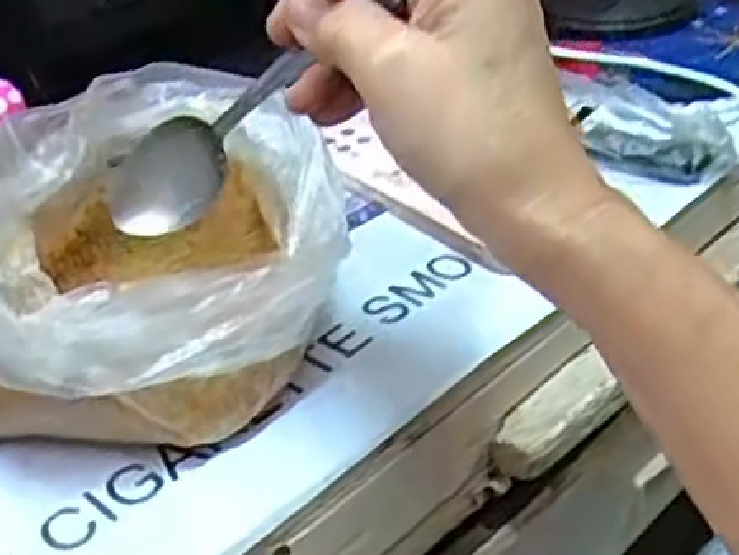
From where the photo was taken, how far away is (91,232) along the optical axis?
1.606 feet

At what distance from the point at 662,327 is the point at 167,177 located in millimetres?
206

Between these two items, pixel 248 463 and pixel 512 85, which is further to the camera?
pixel 248 463

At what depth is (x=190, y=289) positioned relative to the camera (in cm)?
37.4

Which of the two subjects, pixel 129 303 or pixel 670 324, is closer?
pixel 670 324

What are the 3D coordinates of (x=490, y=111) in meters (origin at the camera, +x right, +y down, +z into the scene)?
(0.034, -0.046, 0.299)

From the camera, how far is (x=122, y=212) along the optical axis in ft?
1.425

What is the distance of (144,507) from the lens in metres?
0.380

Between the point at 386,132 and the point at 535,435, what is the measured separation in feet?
0.627

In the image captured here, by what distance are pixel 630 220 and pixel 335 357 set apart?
174 millimetres

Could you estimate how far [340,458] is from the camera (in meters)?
0.396

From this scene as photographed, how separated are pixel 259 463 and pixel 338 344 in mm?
75

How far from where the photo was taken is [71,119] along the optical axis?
1.428 feet

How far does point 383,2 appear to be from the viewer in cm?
34.3

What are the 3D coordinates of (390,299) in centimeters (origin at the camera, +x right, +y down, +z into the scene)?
(0.9, 1.0, 47.4)

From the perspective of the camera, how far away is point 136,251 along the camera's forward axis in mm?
491

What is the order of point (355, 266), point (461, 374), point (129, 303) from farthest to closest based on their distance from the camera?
1. point (355, 266)
2. point (461, 374)
3. point (129, 303)

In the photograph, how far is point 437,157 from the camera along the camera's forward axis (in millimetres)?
310

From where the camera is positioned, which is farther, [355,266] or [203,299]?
[355,266]

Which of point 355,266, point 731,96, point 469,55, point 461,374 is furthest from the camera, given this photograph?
point 731,96

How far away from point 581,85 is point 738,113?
0.101m

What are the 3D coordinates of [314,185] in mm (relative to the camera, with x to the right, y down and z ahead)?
(-22, -37, 430)

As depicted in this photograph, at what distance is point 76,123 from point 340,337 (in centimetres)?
14.3
